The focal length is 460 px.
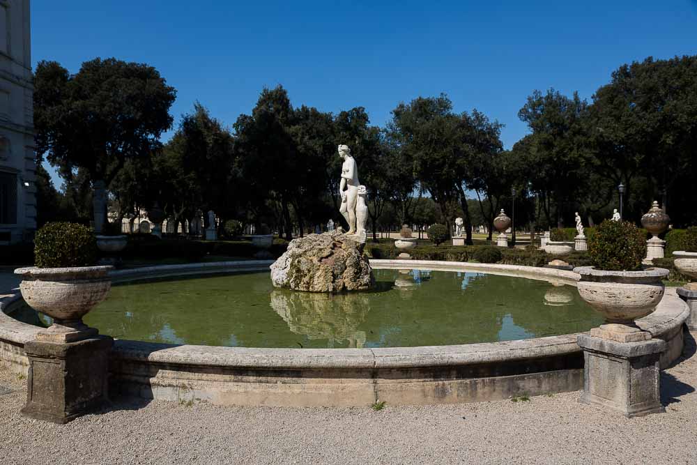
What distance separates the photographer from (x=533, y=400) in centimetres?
500

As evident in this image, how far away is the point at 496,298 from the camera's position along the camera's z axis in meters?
10.8

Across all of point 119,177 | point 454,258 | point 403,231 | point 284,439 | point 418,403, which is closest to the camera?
point 284,439

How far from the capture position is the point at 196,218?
62.9 meters

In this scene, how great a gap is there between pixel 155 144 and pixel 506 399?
3566 cm

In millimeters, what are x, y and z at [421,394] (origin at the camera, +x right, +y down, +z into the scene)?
(760, 1687, 4844)

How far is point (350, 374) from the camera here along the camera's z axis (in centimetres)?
478

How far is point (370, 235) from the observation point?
244 feet

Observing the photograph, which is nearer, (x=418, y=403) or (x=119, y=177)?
(x=418, y=403)

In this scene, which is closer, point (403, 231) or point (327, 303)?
point (327, 303)

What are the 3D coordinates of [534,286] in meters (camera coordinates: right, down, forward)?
(5.30, 1.53, 13.20)

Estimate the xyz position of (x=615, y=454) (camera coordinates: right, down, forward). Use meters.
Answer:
(2.20, 1.83, 3.82)

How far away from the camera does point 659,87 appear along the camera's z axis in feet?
110

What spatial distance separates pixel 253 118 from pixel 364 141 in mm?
9978

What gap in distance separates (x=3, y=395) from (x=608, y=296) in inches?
255

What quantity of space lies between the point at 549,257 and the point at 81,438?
58.3 ft

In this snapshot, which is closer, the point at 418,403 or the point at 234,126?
the point at 418,403

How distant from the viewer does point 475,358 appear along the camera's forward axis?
15.9 feet

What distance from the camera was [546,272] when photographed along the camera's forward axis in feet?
50.4

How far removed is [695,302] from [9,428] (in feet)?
33.8

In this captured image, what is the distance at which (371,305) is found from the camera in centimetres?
981

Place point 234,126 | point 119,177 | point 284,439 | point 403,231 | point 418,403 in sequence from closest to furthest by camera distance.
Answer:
1. point 284,439
2. point 418,403
3. point 403,231
4. point 234,126
5. point 119,177

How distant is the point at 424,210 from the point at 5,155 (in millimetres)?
62846
